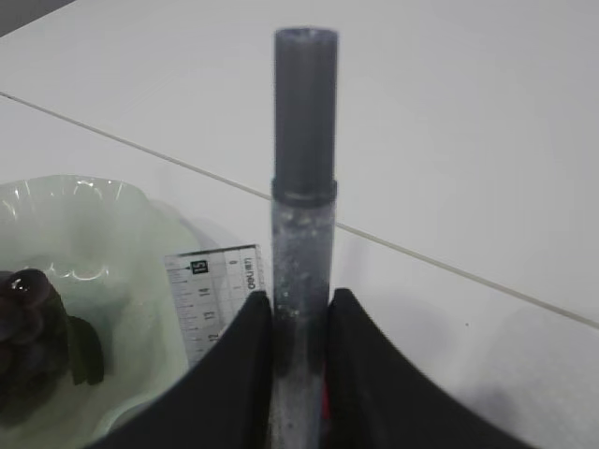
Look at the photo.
Q: Determine the vertical component, in the gripper camera image, of the upright glitter glue tube at (304, 159)'s offset from the gripper's pointing line.
A: Just 45 millimeters up.
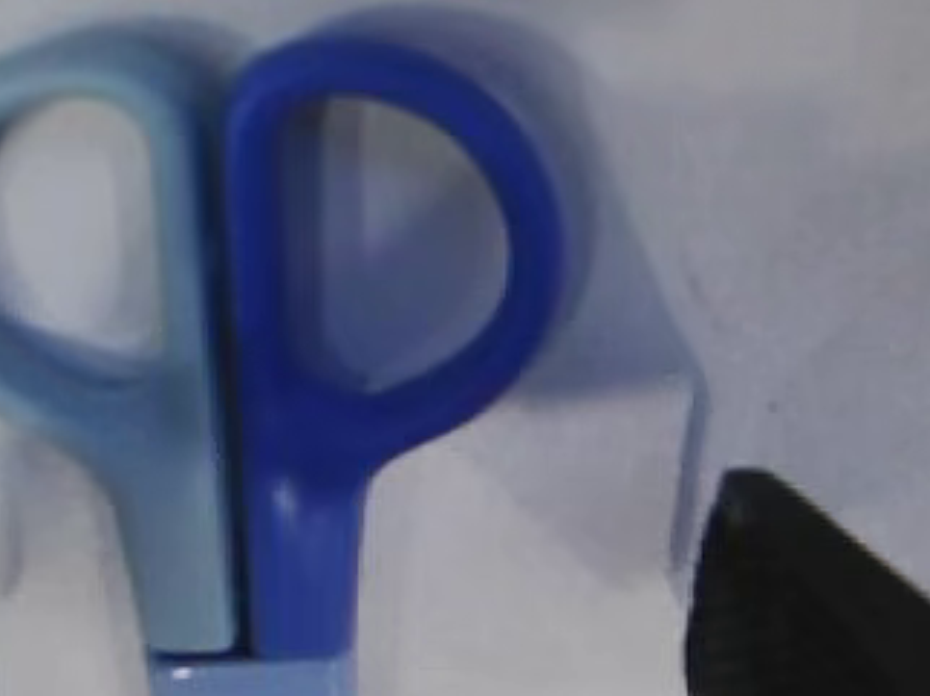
Q: Determine the vertical component, in the gripper camera image, of the scissors at (252, 333)'s offset from the gripper's pointing line.
A: Just 20 millimeters up.
